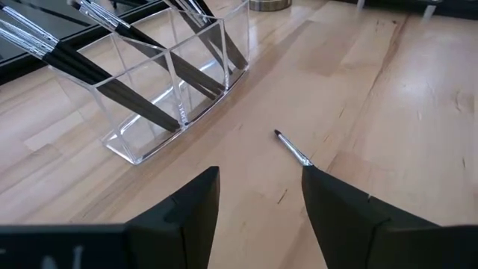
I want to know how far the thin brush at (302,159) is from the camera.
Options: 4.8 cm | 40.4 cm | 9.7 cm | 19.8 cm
19.8 cm
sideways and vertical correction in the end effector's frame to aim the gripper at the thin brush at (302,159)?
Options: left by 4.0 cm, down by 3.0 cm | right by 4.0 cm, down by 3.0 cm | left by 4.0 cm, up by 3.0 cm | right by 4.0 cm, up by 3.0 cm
right by 4.0 cm, down by 3.0 cm
